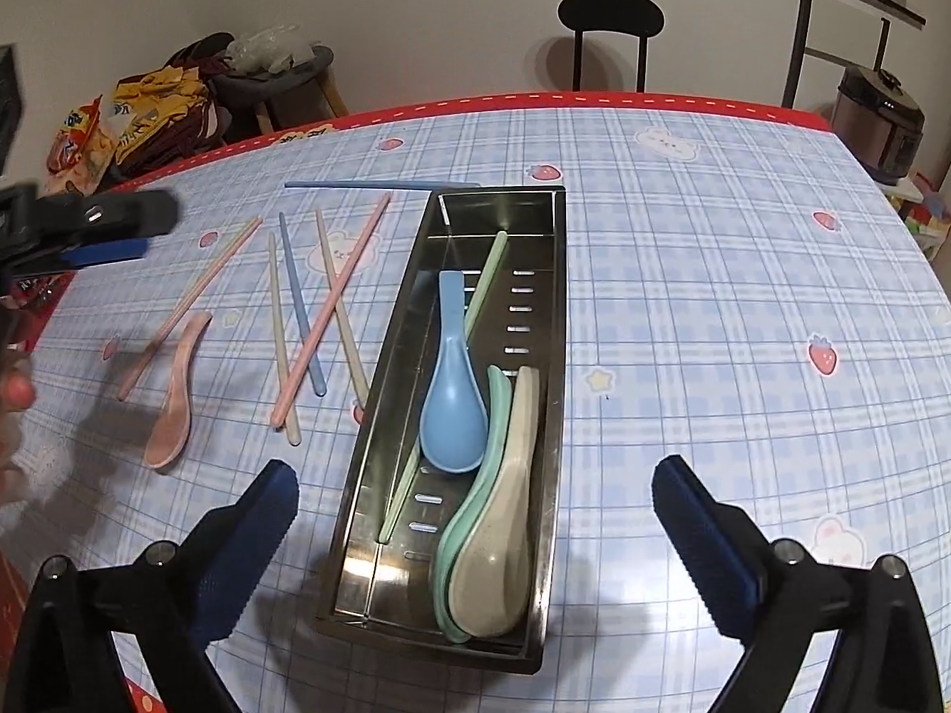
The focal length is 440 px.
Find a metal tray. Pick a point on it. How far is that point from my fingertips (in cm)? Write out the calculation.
Where the fingertips would meet: at (474, 456), depth ≈ 12.9 cm
Metal tray: at (547, 433), depth ≈ 19.5 cm
Forward = object depth - fingertip depth = 19.5 - 12.9 = 6.6 cm
Right of the fingertips ≈ 3.4 cm
Down from the fingertips ≈ 0.8 cm
Distance = √(forward² + right² + down²) = √(6.6² + 3.4² + 0.8²) = 7.5 cm
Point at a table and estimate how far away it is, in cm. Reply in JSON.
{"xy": [726, 304], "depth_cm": 26.1}
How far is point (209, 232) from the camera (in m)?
0.415
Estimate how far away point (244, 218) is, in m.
0.413
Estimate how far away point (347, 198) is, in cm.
39.4
